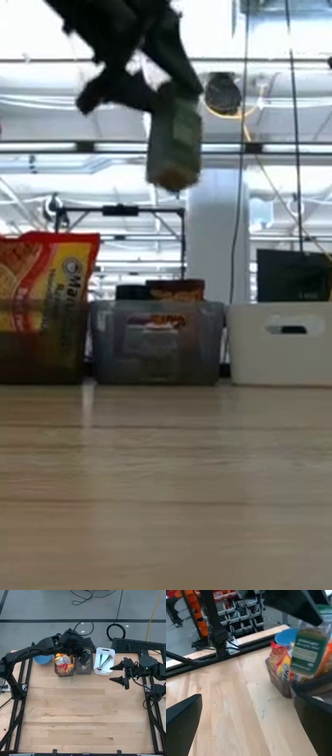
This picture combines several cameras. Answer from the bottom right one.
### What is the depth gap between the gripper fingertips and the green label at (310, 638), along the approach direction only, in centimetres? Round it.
12 cm.

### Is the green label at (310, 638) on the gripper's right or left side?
Right.

